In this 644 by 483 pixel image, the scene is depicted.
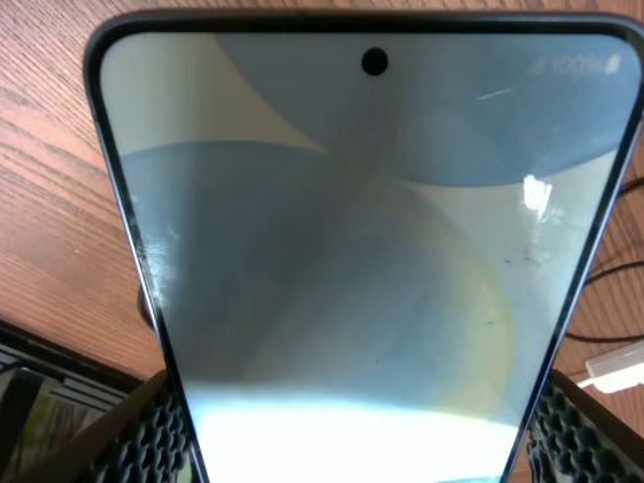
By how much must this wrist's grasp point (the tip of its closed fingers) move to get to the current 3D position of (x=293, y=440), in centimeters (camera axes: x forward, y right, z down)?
(0.0, -1.0, 1.0)

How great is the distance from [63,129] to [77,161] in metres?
0.022

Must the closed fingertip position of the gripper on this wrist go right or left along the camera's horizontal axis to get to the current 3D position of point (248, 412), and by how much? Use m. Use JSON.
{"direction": "left", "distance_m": 0.019}

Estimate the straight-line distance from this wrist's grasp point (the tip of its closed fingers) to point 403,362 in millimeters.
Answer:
20

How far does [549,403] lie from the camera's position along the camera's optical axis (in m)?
0.080

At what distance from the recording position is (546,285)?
0.235 feet

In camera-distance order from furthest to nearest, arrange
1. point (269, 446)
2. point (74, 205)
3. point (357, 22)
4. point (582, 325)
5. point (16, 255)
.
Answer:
1. point (582, 325)
2. point (16, 255)
3. point (74, 205)
4. point (269, 446)
5. point (357, 22)

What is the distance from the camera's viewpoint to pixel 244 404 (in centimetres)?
8.9

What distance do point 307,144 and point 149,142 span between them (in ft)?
0.073

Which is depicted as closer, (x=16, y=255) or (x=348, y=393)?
(x=348, y=393)

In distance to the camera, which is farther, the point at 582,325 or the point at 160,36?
the point at 582,325

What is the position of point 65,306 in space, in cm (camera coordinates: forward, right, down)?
(36.5, -21.0, 5.3)

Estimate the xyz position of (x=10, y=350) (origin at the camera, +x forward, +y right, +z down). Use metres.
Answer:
(0.385, -0.267, 0.094)

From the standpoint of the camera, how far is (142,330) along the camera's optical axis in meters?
0.397

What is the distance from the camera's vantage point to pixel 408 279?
0.072 m

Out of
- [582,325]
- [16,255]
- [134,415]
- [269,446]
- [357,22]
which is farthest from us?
[582,325]

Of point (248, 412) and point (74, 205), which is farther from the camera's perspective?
point (74, 205)

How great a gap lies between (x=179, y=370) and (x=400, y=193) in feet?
0.181

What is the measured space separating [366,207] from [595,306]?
16.59 inches

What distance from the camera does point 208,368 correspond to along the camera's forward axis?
0.084 metres

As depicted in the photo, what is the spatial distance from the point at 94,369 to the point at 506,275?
1.515ft

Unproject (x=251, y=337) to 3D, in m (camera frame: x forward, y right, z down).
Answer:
(0.080, -0.013, 0.017)

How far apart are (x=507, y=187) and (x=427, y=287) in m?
0.021

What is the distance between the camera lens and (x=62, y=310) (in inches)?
14.57

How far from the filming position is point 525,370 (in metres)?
0.083

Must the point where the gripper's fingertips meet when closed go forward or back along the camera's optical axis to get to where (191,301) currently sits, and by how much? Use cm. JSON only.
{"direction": "back", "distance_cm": 1.9}

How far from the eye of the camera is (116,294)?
355 mm
